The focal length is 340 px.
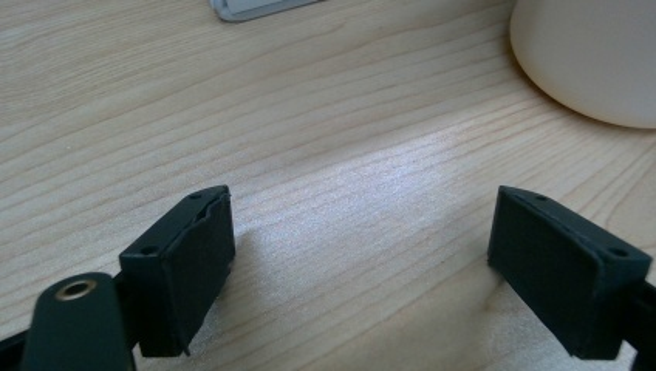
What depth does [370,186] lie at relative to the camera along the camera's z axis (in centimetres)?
11.5

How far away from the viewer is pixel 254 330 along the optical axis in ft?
0.309

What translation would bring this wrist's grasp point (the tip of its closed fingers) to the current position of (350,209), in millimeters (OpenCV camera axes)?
(-2, 0, -2)

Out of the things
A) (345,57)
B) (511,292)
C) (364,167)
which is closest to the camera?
(511,292)

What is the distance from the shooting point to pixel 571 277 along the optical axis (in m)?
0.064

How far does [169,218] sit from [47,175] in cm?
8.2

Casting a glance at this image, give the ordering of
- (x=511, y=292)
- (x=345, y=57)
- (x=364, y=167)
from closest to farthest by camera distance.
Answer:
(x=511, y=292), (x=364, y=167), (x=345, y=57)

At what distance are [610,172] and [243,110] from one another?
13.5 centimetres

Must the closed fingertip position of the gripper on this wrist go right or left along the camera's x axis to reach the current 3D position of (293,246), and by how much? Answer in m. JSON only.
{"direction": "left", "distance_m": 0.021}

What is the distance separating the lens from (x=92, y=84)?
0.455 feet

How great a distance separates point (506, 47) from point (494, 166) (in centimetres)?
6.4

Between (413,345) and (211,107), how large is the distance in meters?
0.110

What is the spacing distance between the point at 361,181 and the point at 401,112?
0.035 meters

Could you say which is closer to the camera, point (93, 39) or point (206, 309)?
point (206, 309)

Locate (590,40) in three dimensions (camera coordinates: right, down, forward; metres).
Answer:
(0.085, -0.047, 0.108)

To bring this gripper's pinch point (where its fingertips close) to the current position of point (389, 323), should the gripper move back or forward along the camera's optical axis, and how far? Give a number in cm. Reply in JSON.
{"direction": "back", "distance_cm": 1.9}

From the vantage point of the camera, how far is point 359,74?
14.0 centimetres

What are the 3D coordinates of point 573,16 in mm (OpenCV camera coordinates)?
(80, -55, 109)

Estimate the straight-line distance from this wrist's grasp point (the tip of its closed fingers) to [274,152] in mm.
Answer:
36

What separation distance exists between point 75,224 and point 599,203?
174mm

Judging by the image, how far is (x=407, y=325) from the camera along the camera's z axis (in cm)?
9.4

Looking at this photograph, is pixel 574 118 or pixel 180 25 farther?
pixel 180 25

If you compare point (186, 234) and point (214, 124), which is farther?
point (214, 124)

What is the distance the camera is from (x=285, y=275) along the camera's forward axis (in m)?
0.101

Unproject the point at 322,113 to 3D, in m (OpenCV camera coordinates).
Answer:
(-0.002, -0.028, 0.130)

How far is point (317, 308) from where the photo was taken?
0.318 ft

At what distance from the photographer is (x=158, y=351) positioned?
6.5 centimetres
